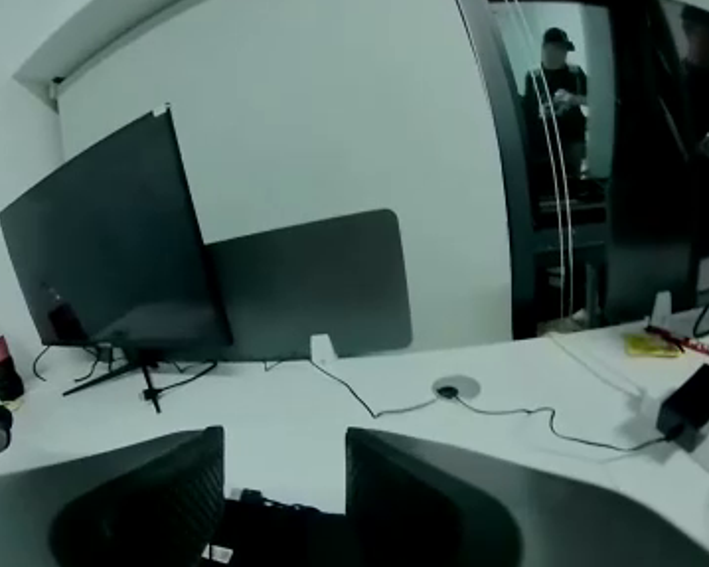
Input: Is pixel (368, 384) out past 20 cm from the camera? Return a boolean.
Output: true
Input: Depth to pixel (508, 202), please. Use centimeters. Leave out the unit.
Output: 68.7
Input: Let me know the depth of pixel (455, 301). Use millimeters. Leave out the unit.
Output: 712
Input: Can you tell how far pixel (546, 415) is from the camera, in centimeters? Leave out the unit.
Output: 33.1
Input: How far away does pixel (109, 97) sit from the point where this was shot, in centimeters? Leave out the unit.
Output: 65.7
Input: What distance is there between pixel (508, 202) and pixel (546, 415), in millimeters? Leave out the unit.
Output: 510
